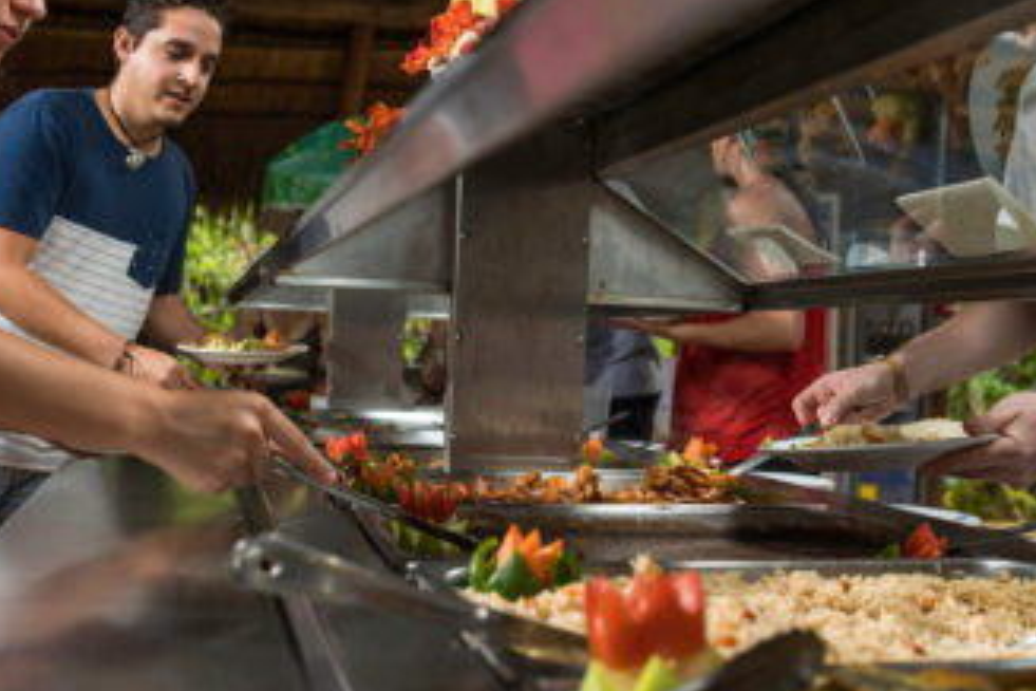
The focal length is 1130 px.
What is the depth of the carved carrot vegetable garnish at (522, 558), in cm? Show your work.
Endpoints: (467, 567), (579, 567)
Physical span ≈ 12.0 cm
Span in the image = 579 - 467 = 112 px
Depth = focal length · physical span / span in the image = 1130 · 12.0 / 112 = 121.1 cm
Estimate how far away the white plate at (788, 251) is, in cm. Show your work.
Endpoints: (727, 232), (836, 263)
Physical span ≈ 22.1 cm
Span in the image = √((836 - 727)² + (263 - 232)²) = 113 px
Depth = focal length · physical span / span in the image = 1130 · 22.1 / 113 = 221.0 cm
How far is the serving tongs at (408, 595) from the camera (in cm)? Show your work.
Endpoints: (233, 553), (586, 649)
Physical span ≈ 29.6 cm
Span in the image = √((586 - 233)² + (649 - 553)²) = 366 px
Depth = focal length · physical span / span in the image = 1130 · 29.6 / 366 = 91.4 cm
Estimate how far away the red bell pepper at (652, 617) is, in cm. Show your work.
Endpoints: (584, 617), (706, 617)
Physical span ≈ 8.2 cm
Span in the image = 706 - 584 = 122 px
Depth = focal length · physical span / span in the image = 1130 · 8.2 / 122 = 76.0 cm
